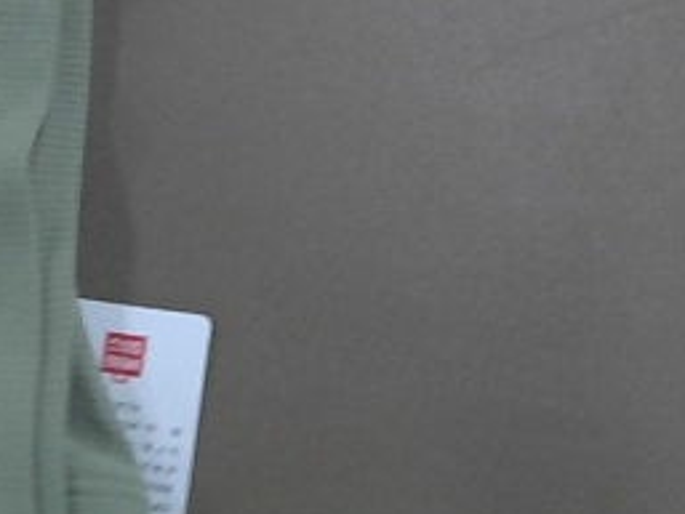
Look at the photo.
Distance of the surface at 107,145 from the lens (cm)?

32.1 cm

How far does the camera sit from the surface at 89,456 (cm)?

29.5 cm

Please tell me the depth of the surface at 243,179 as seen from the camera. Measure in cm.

32.2 cm

